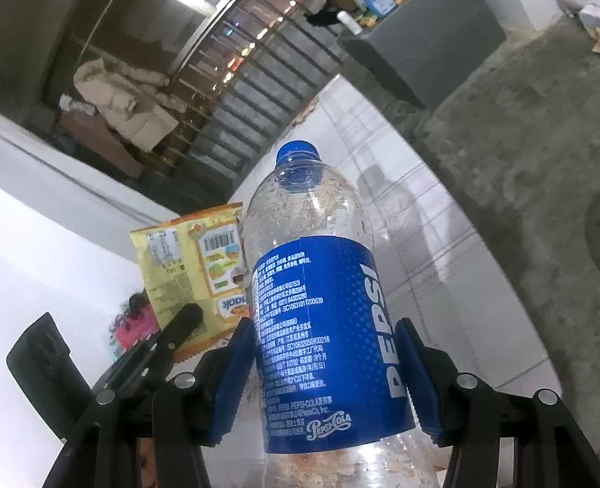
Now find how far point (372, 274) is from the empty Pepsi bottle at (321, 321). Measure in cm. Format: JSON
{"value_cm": 3.1}
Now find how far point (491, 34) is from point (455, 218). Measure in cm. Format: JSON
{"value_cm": 125.4}
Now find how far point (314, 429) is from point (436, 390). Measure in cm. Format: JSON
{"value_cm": 4.0}
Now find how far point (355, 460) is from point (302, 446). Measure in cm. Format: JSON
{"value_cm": 1.8}
